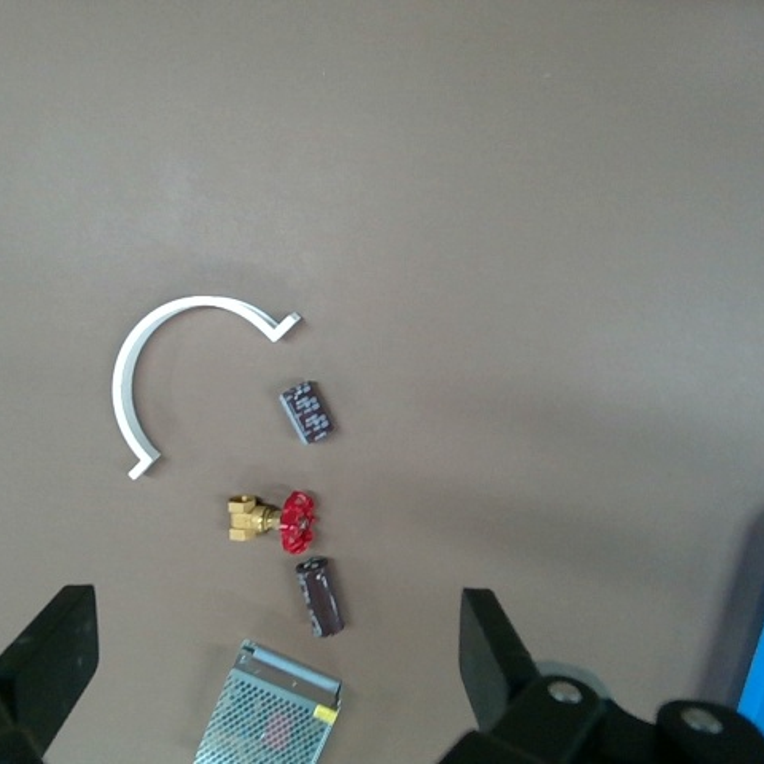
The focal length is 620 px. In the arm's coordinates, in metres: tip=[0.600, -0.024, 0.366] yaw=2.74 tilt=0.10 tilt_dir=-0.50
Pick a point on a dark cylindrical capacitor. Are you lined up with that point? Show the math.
Dark cylindrical capacitor: pixel (314, 572)
Where the gripper would land: (348, 427)
Error right in the picture ≈ -0.031 m
Error up in the picture ≈ -0.122 m
Picture right, in the arm's axes = (cos(yaw), sin(yaw)) = (cos(2.74), sin(2.74)) = (-0.920, 0.391)
Picture up, in the arm's axes = (-sin(yaw), cos(yaw)) = (-0.391, -0.920)
Move = error right × picture right + error up × picture up = -0.031 × (-0.920, 0.391) + (-0.122) × (-0.391, -0.920) = (0.076, 0.100) m
New position = tip + move = (0.600, -0.024) + (0.076, 0.100) = (0.676, 0.076) m
Distance to move = √(0.076² + 0.100²) = 0.126 m
Lined up (within 0.02 m)? 0.126 ≥ 0.02, so no
